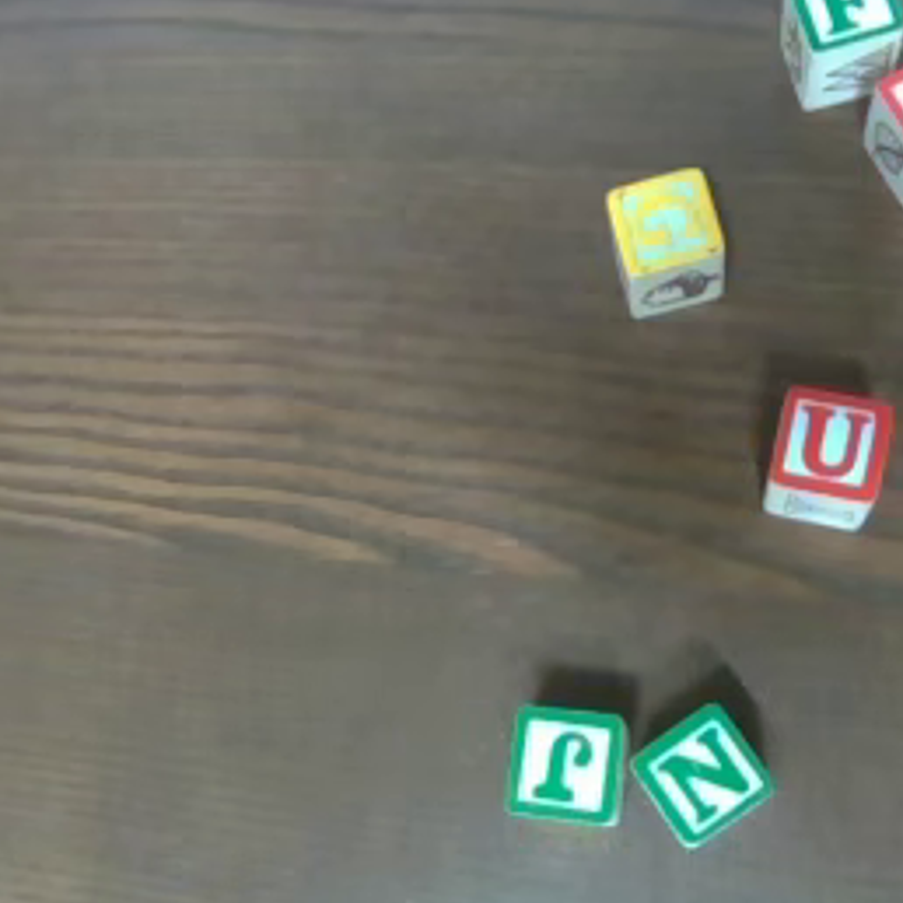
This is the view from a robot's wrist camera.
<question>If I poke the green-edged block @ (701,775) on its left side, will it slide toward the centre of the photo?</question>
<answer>no</answer>
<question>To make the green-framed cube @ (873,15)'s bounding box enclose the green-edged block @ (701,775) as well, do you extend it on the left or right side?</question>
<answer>left</answer>
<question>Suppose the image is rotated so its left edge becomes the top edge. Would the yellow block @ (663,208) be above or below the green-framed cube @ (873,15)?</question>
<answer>above</answer>
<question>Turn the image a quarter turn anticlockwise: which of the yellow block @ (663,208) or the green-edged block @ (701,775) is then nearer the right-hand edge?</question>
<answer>the green-edged block</answer>
